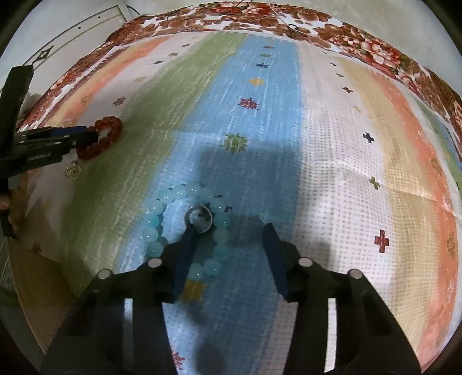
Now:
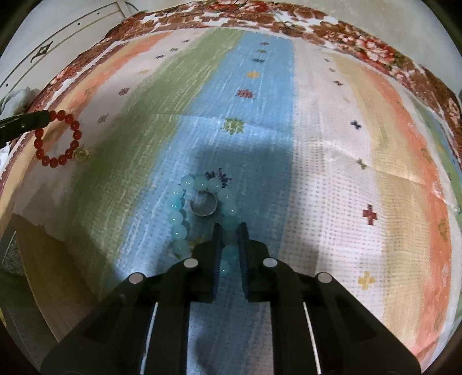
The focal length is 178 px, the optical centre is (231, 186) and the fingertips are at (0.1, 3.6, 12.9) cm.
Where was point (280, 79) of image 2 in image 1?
[286, 87]
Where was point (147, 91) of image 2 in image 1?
[141, 101]
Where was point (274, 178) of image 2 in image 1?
[278, 210]
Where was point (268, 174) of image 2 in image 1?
[271, 206]
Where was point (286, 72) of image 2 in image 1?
[292, 79]
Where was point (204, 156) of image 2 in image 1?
[202, 181]
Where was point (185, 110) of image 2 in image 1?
[181, 124]
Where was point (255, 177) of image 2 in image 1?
[258, 207]
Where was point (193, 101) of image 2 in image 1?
[190, 114]
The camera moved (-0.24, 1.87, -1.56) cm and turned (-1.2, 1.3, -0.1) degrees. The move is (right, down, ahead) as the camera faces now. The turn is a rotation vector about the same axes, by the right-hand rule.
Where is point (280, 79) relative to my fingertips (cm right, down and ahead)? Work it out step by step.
Match in image 1: (286, 87)
Lens distortion: too large to triangulate
Estimated depth ≈ 21.3 cm
Right of the camera ≈ 7.1 cm
Down from the camera ≈ -15.4 cm
Offset = (right, down, depth) - fingertips = (7.1, -15.4, 21.3) - (0.1, 3.6, 12.9) = (7.0, -19.0, 8.4) cm
Between the fingers? no
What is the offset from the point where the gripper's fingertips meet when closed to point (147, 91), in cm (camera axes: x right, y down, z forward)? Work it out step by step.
Match in image 1: (141, 101)
Lens distortion: too large to triangulate
Estimated depth ≈ 20.7 cm
Right of the camera ≈ -12.1 cm
Down from the camera ≈ -13.8 cm
Offset = (right, down, depth) - fingertips = (-12.1, -13.8, 20.7) - (0.1, 3.6, 12.9) = (-12.2, -17.4, 7.8) cm
Between the fingers? no
